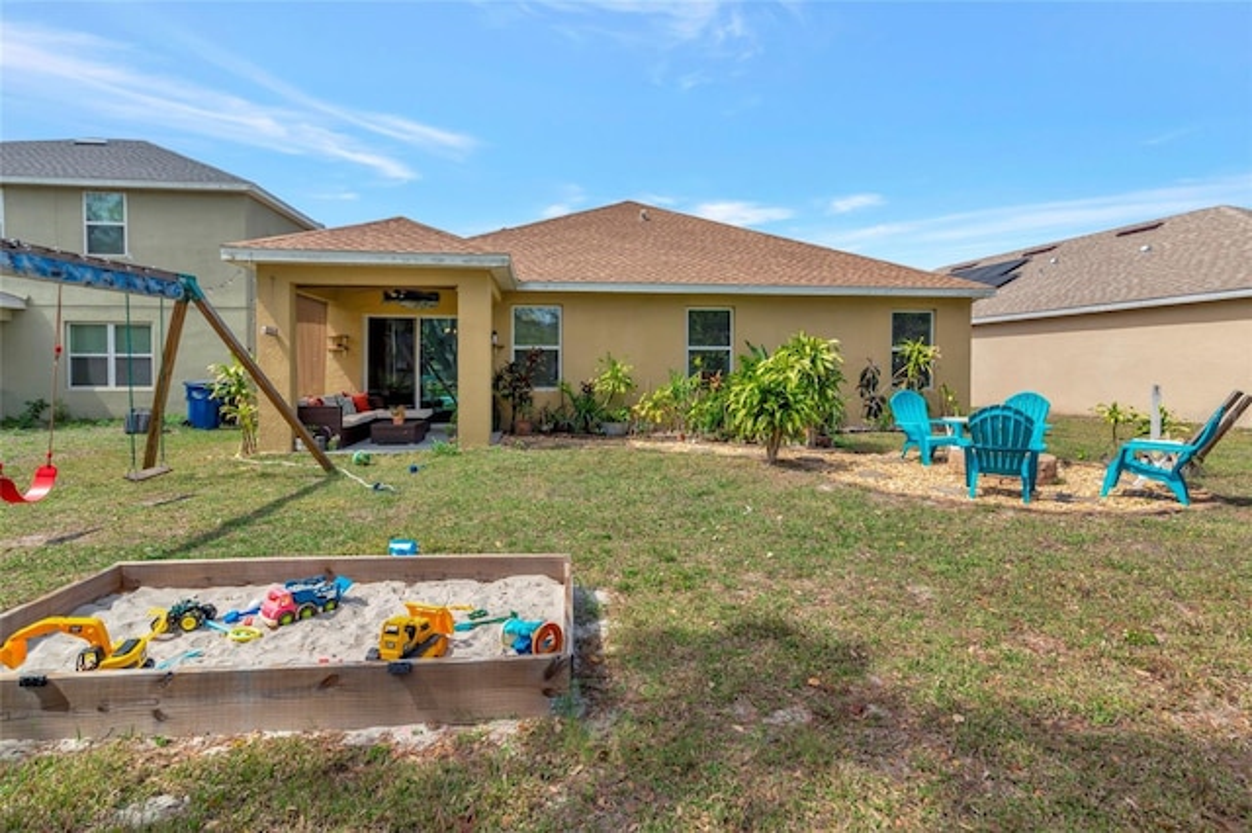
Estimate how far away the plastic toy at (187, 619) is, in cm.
328.9
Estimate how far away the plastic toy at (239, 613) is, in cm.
345.0
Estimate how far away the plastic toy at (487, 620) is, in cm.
340.2
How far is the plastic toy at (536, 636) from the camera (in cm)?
292.8
